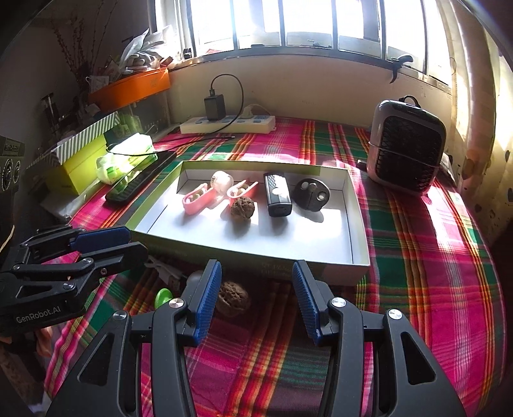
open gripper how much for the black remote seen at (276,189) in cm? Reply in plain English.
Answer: A grasp on the black remote seen at (276,189) requires a jaw opening of about 2.6 cm.
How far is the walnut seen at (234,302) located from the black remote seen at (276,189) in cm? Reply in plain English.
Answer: The direct distance between the walnut seen at (234,302) and the black remote seen at (276,189) works out to 14.0 cm.
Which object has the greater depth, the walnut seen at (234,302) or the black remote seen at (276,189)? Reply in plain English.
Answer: Given the walnut seen at (234,302) and the black remote seen at (276,189), the farther one from the lens is the black remote.
